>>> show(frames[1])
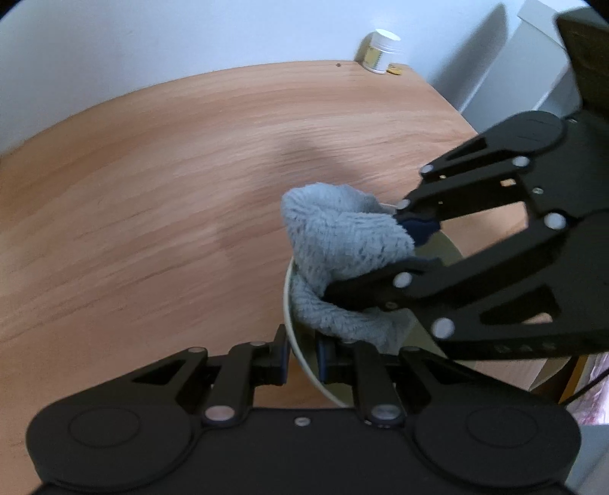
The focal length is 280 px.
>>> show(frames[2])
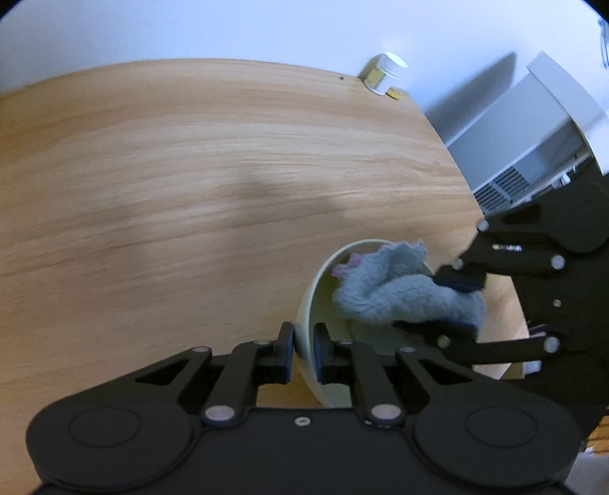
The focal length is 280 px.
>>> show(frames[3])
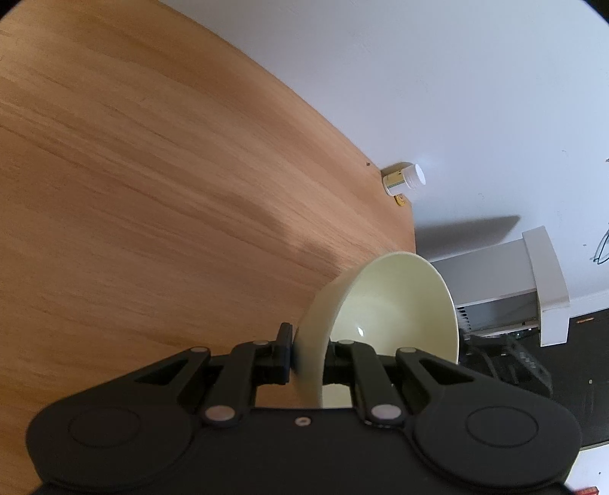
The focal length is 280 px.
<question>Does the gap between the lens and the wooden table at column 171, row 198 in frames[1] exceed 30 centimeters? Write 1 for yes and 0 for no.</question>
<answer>0</answer>
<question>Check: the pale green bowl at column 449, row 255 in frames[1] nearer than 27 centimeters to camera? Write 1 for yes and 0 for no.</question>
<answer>1</answer>
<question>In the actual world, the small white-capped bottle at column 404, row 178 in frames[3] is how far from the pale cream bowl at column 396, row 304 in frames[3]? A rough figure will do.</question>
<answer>33 centimeters</answer>
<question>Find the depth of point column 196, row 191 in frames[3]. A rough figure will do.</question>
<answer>21 centimeters</answer>
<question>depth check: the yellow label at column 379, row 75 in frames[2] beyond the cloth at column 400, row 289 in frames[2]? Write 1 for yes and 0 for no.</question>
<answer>1</answer>
